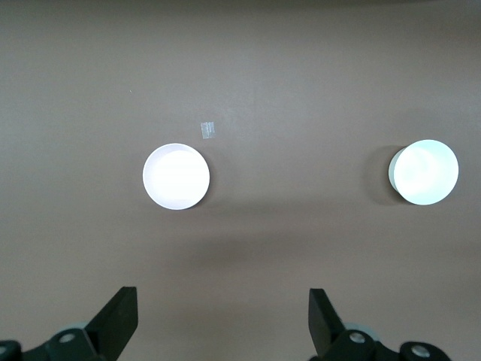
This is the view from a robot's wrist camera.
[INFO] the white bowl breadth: 12.1cm
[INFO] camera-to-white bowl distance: 55.6cm
